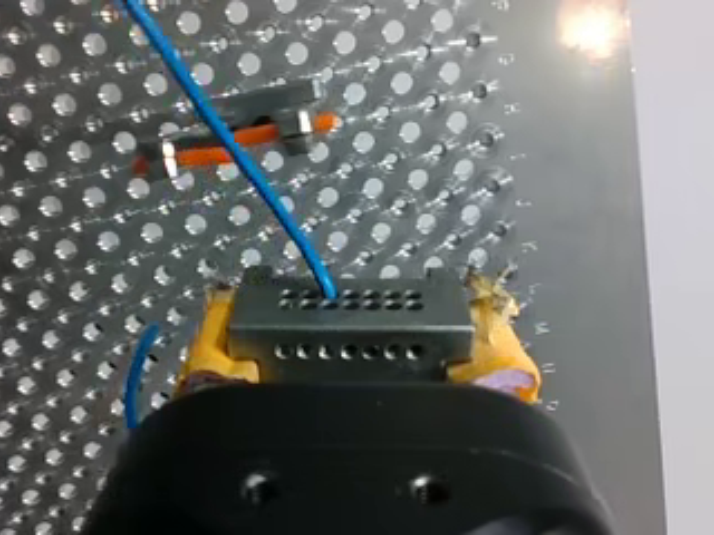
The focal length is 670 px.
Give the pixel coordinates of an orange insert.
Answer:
(242, 137)

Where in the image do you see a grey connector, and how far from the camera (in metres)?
[351, 319], 0.120 metres

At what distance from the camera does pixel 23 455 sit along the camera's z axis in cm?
33.1

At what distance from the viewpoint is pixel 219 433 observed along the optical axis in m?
0.079

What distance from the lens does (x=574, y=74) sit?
27.7 cm

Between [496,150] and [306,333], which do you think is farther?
[496,150]

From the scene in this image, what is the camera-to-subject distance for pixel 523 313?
0.307 metres

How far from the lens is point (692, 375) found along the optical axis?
326 millimetres

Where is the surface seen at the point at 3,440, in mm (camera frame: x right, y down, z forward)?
(-175, 86, 329)

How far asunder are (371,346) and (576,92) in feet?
0.655

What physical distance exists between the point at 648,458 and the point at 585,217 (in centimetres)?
12.7

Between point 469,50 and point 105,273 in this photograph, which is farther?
point 105,273

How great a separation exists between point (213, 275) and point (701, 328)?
23.0 cm

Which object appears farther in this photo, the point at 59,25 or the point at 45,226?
the point at 45,226

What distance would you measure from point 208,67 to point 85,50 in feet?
0.166

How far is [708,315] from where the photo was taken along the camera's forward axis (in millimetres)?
317

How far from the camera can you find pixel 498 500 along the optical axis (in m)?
0.071

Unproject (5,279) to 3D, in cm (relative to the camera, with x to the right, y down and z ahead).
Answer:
(-16.1, 0.6, 30.5)

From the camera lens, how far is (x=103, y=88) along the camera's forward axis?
0.918 ft
